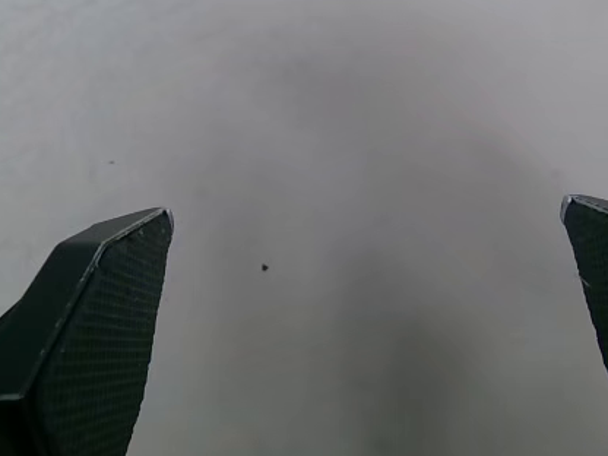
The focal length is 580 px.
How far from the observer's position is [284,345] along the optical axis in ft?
0.428

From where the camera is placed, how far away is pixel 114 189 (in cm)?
16.7

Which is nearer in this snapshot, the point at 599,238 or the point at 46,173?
the point at 599,238

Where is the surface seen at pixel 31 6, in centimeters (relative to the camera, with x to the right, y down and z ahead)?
(-11.0, -8.9, 22.7)

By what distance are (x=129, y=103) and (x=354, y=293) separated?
101mm

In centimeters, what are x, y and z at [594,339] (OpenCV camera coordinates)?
(5.4, 2.1, 10.7)

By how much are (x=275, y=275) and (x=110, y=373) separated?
69 millimetres

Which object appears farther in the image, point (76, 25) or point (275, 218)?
point (76, 25)

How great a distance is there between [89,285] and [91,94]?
0.141 meters

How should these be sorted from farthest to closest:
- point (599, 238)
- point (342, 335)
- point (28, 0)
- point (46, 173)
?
point (28, 0) > point (46, 173) > point (342, 335) > point (599, 238)

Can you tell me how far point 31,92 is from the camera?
0.654 ft

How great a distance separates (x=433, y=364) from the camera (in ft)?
0.402

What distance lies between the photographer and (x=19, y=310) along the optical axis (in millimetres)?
66

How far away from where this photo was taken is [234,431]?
120 mm

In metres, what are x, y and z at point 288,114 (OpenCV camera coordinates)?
(-0.005, -0.034, 0.173)

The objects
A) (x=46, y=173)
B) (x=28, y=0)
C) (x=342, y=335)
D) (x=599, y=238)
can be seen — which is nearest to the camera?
(x=599, y=238)

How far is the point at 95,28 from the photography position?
8.38 inches

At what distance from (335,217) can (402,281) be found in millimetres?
25

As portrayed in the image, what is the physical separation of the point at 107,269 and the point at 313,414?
0.211 ft

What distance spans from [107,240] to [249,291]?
0.213ft

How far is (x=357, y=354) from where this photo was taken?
0.422ft

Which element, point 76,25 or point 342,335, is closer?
point 342,335

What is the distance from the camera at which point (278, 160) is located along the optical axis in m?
0.162
